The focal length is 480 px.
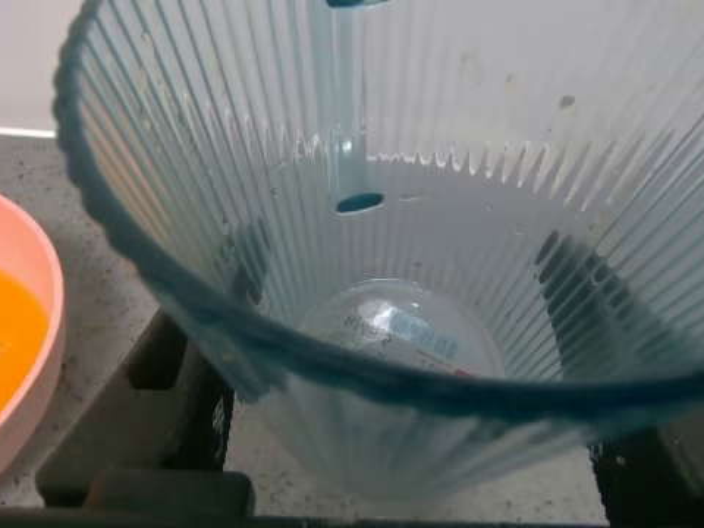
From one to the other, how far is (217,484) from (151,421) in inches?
0.66

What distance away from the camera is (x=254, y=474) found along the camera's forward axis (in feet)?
0.694

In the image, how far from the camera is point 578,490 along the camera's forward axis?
0.234 meters

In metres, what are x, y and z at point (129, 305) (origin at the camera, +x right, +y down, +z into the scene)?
(-0.117, 0.022, 0.251)

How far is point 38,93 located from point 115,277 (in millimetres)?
142

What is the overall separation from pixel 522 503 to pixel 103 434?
216mm

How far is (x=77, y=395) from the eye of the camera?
0.712ft

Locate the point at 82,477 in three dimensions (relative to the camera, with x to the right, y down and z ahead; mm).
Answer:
(-36, 28, 63)

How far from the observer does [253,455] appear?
0.217 m

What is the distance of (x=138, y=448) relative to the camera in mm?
68

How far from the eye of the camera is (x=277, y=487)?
210 mm

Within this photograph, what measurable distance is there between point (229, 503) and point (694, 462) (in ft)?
0.215

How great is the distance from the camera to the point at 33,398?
15.2 centimetres

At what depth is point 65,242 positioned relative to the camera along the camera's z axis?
26.7cm

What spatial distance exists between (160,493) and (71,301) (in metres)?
0.221

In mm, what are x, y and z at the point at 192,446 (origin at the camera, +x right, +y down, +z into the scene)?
(-25, 29, 75)

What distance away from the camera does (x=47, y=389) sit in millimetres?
166
